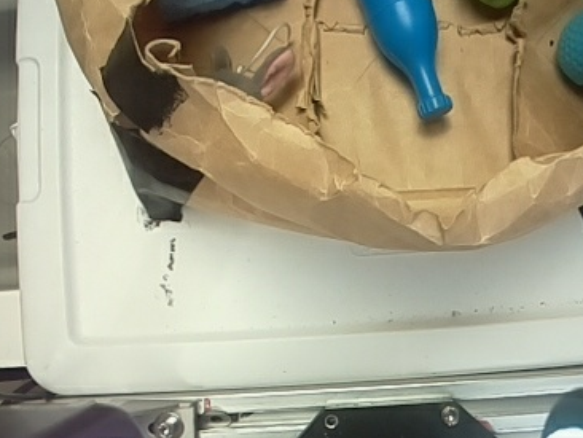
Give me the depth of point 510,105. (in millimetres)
About 270 millimetres.
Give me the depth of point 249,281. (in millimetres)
About 278 millimetres.
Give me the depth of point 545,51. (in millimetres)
About 273 millimetres.
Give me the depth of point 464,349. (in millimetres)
About 259 millimetres.
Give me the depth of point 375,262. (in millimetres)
About 270 millimetres.
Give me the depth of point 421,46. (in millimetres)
About 253 millimetres.
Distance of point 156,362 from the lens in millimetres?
About 279 millimetres.
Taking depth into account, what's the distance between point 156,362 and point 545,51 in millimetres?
About 265 millimetres.
